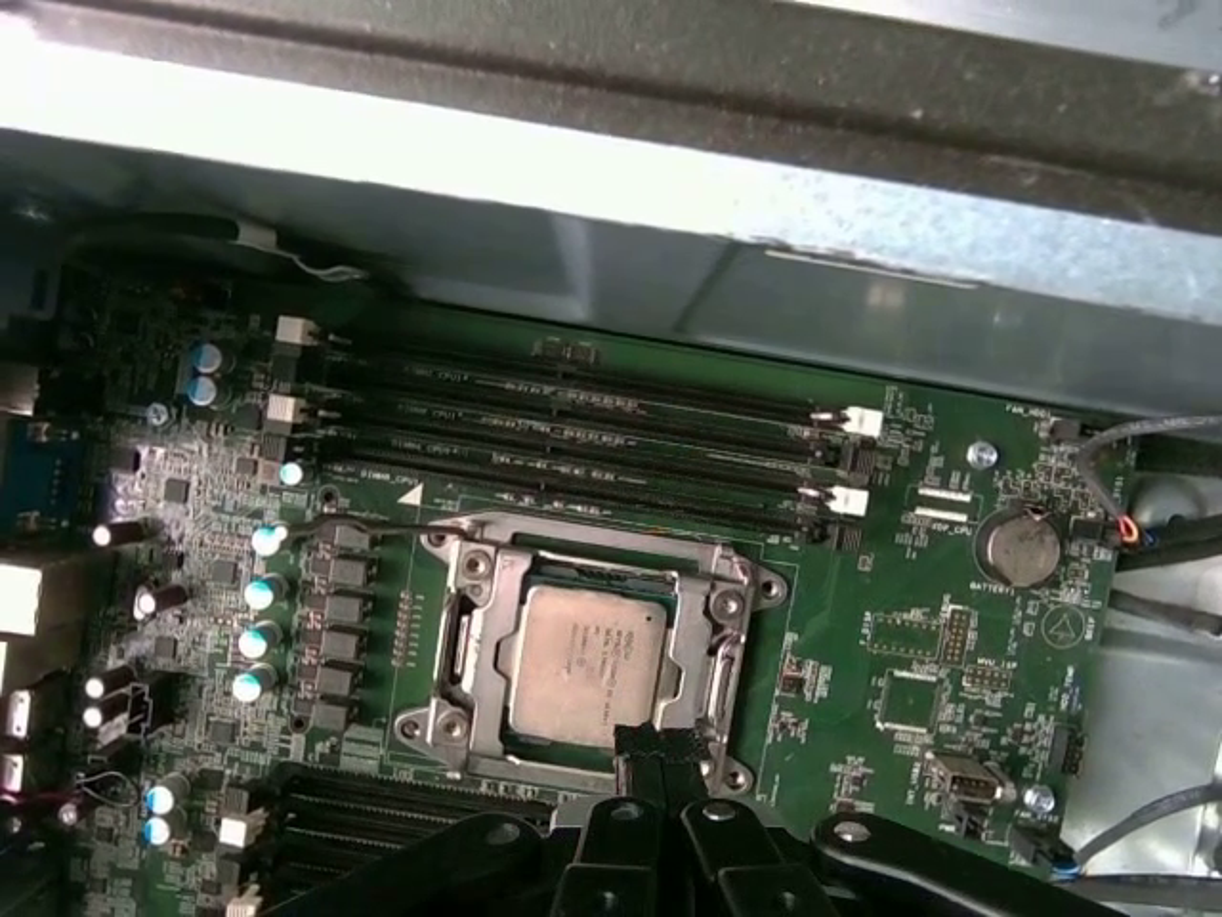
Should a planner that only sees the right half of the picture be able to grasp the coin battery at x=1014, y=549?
yes
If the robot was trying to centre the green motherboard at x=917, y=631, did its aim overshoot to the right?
no
